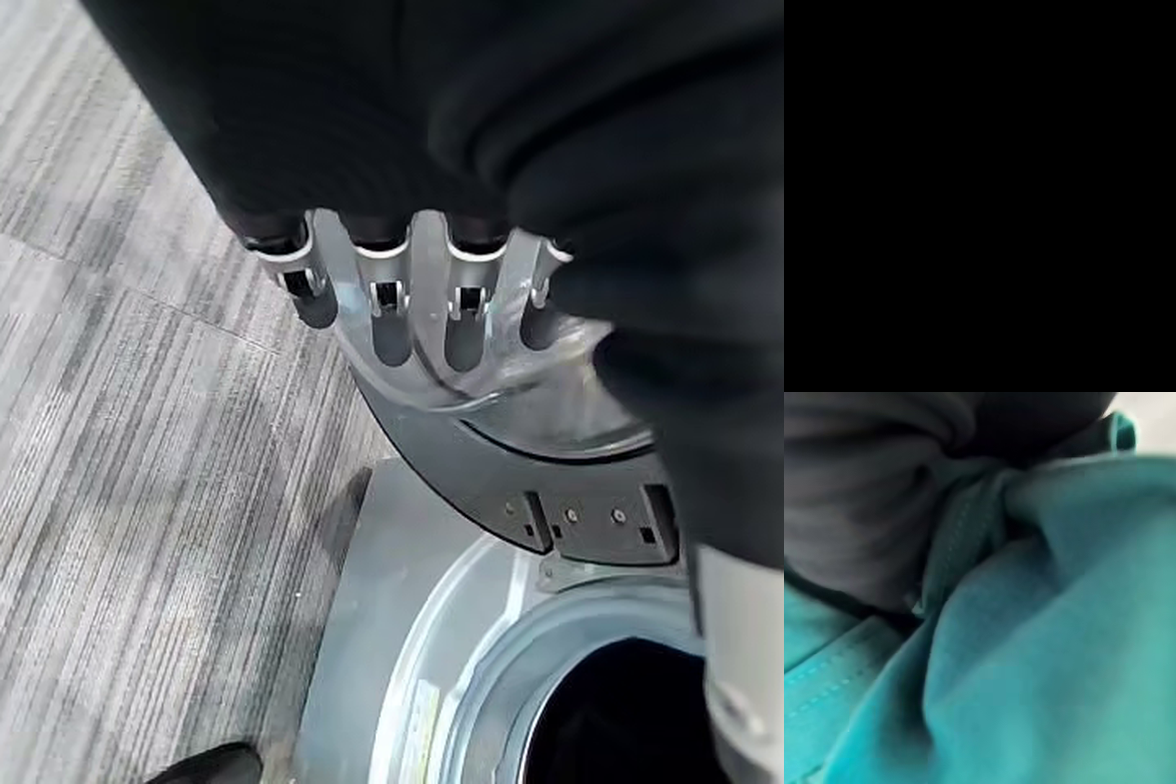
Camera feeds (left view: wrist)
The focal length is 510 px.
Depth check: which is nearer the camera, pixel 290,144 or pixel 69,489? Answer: pixel 290,144
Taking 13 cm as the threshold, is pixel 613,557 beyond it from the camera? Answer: yes
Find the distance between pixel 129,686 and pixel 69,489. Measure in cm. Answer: 20 cm
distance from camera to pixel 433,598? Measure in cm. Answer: 44 cm
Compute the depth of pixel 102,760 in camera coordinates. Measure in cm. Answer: 47 cm
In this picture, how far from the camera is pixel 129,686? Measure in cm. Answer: 49 cm
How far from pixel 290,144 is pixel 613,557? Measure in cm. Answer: 29 cm
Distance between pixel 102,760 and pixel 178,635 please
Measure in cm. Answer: 12 cm
